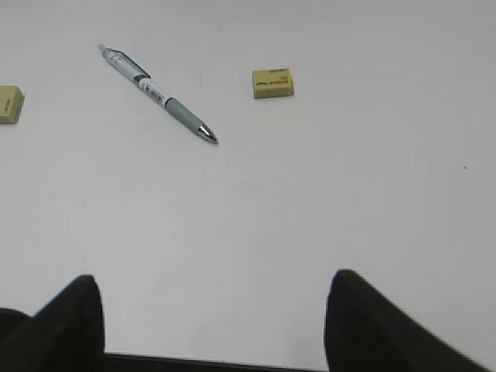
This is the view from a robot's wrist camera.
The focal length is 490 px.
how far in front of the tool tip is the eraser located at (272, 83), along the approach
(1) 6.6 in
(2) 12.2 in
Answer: 2
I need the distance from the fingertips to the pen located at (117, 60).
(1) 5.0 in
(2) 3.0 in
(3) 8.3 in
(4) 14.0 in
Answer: 4
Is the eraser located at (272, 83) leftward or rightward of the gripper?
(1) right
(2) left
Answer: 1
